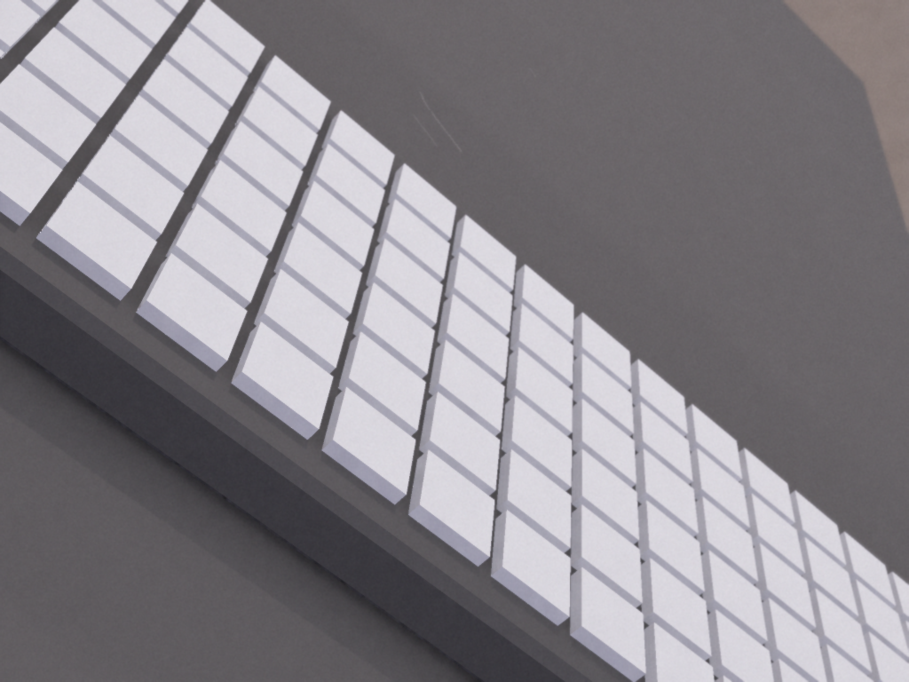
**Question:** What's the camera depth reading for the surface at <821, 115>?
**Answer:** 33.8 in or so.

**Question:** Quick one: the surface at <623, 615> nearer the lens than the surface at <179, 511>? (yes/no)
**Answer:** No

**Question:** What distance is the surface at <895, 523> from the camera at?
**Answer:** It's 18.4 in away.

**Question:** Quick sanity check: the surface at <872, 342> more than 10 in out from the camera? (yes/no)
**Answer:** Yes

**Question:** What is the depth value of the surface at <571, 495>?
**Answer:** Around 11.5 in.

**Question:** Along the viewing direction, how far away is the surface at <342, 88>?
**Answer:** The depth is 15.1 in.

